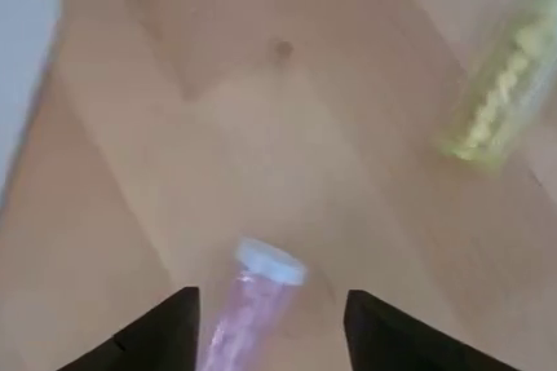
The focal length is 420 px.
Q1. Suppose the pink bottle at (272, 272) is pushed on its left side, camera view. Does it slide toward the yellow-green bottle at (549, 26)?
A1. yes

Q2. Is the pixel column number of the yellow-green bottle at (549, 26) higher than that of the image's centre column?
A2. yes

